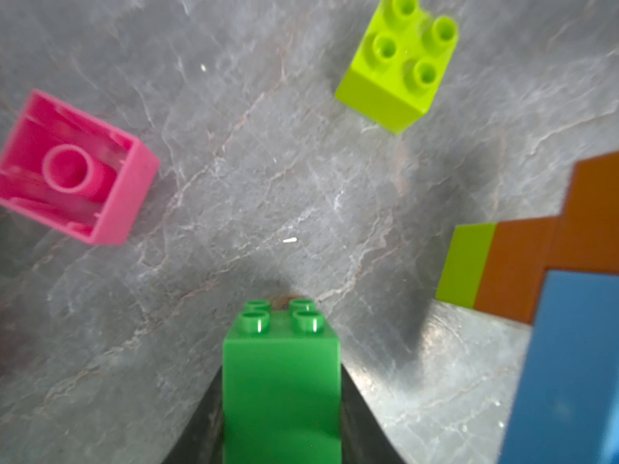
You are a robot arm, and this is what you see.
In the real world, how long is the orange brick located at column 514, row 270?
A: 1.4 centimeters B: 13.4 centimeters C: 6.4 centimeters D: 3.0 centimeters

D

How far apart are the green square lego brick located at column 464, row 265 and the orange brick located at column 514, row 270 in real space, point to point?
A: 2.0 centimeters B: 3.4 centimeters

A

The blue brick located at column 584, row 419 is how far from the camera?
A: 5.9 centimeters B: 3.0 centimeters

A

